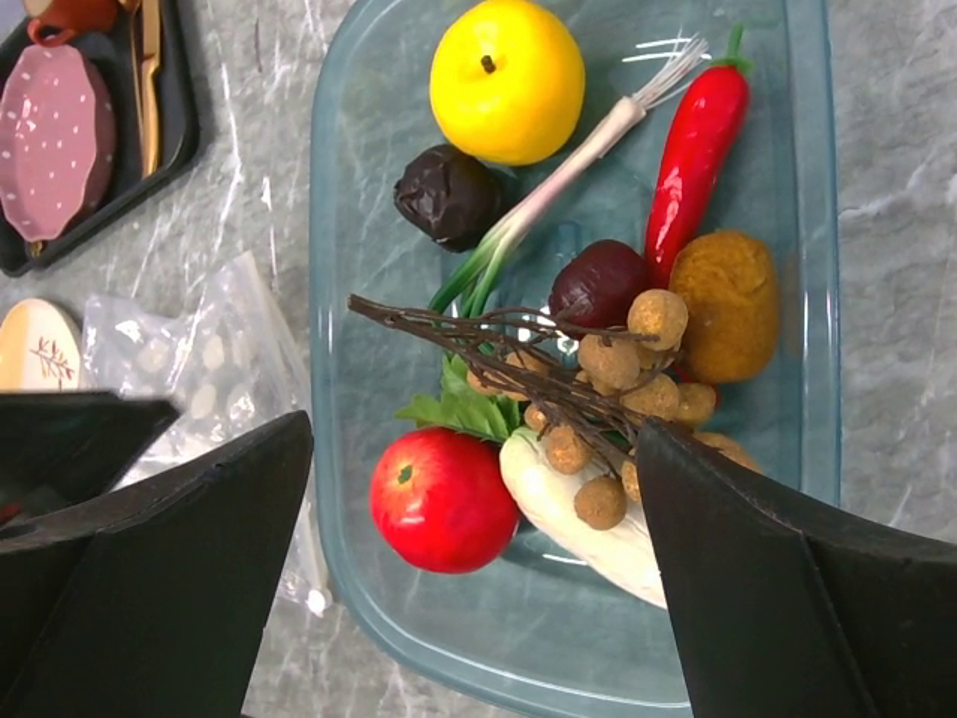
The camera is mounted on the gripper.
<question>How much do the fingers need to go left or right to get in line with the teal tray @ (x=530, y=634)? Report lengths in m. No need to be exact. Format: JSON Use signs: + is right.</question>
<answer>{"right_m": 0.03}</answer>
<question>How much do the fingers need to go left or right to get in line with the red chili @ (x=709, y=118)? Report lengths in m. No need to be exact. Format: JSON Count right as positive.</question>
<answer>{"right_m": 0.10}</answer>
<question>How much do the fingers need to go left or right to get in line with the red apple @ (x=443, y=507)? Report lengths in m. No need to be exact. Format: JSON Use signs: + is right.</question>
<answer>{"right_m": -0.02}</answer>
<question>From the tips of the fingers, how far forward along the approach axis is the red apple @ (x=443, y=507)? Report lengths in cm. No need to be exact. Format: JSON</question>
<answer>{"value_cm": 5}</answer>
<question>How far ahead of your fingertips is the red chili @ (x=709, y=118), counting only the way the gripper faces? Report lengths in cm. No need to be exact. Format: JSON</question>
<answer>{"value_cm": 17}</answer>
